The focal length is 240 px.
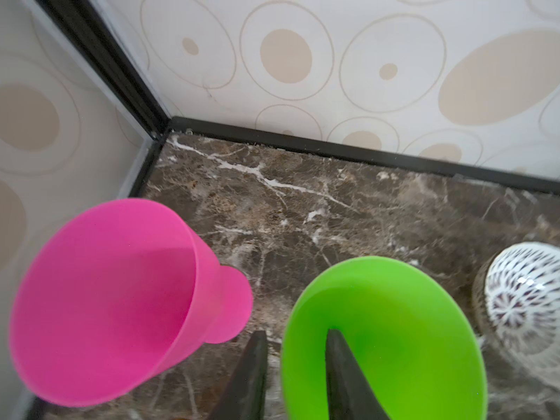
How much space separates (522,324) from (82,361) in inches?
14.06

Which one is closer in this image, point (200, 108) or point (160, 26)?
point (160, 26)

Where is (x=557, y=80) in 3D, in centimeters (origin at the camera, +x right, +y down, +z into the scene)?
(26.9, -11.8, 20.9)

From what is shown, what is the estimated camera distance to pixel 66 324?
0.411ft

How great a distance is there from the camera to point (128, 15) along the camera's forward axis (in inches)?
10.21

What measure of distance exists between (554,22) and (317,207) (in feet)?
0.830

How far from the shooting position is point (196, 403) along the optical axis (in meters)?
0.234

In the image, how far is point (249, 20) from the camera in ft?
0.765

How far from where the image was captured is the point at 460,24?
19.3cm

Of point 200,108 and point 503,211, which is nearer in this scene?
point 503,211

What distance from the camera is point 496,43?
0.649 ft

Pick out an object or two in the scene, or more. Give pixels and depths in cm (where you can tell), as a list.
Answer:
- pink wine glass (107, 302)
- white lattice bowl (551, 316): 21.5 cm
- green wine glass (398, 327)

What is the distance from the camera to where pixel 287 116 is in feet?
1.081

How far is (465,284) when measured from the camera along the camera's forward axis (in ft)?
0.820

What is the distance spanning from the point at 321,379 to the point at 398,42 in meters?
0.268

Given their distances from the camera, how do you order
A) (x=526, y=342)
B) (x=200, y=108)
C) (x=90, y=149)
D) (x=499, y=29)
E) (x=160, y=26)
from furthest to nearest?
(x=200, y=108)
(x=90, y=149)
(x=160, y=26)
(x=526, y=342)
(x=499, y=29)

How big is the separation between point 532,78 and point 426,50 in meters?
0.109

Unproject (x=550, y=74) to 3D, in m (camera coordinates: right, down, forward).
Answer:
(0.259, -0.122, 0.207)
